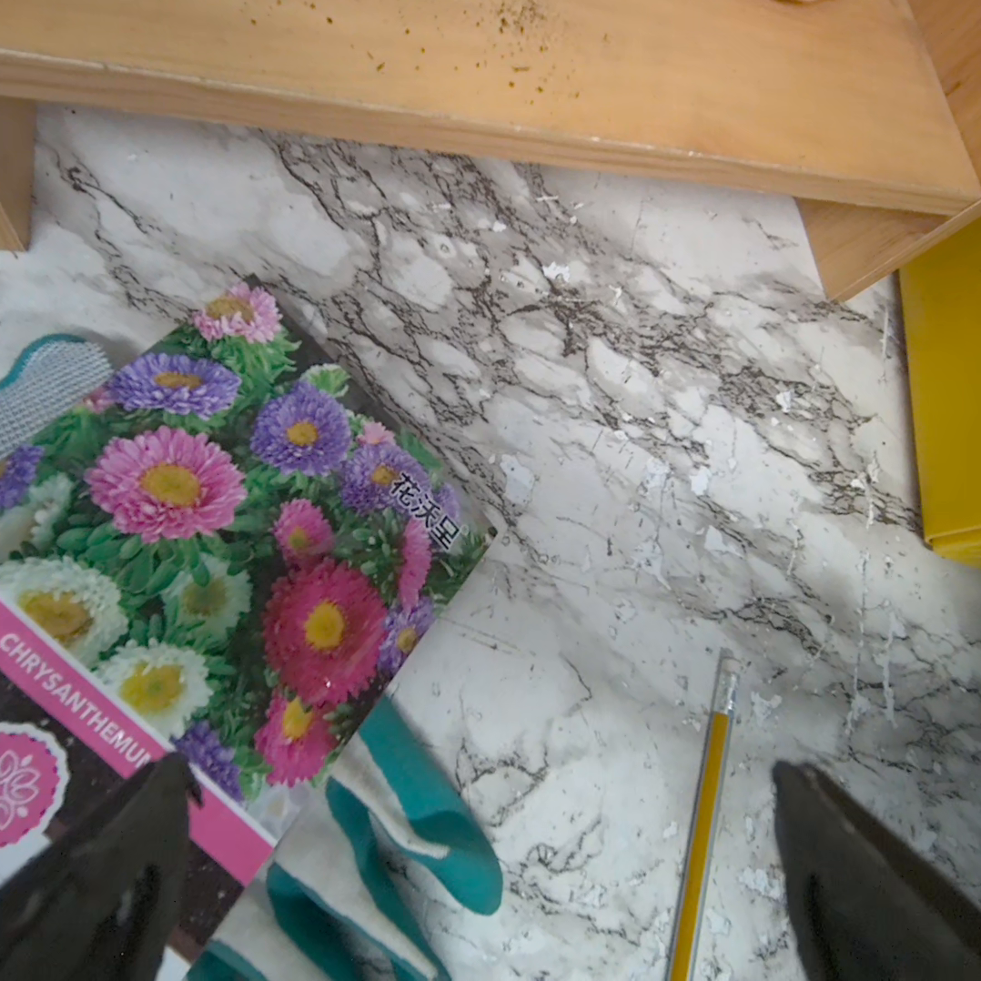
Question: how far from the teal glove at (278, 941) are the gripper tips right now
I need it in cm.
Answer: It's 8.8 cm.

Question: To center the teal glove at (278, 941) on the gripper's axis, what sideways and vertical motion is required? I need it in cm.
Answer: Go 4.7 cm left and 7.3 cm down.

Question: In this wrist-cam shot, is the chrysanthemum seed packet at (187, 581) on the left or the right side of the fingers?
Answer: That's left.

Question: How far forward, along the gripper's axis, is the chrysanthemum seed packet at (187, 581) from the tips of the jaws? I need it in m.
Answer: 0.065 m.

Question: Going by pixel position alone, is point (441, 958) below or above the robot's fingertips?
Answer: In the picture, point (441, 958) is below the robot's fingertips.

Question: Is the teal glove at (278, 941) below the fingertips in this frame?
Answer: Yes.

